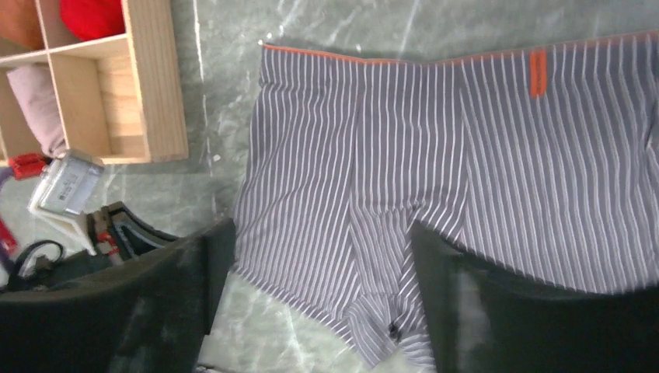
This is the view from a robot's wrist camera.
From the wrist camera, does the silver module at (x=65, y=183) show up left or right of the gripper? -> Left
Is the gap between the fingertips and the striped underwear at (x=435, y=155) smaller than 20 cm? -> Yes
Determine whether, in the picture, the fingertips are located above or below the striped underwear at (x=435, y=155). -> Below
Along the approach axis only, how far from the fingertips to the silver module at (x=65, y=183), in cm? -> 6.9 cm
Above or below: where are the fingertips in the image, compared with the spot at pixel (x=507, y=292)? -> Above
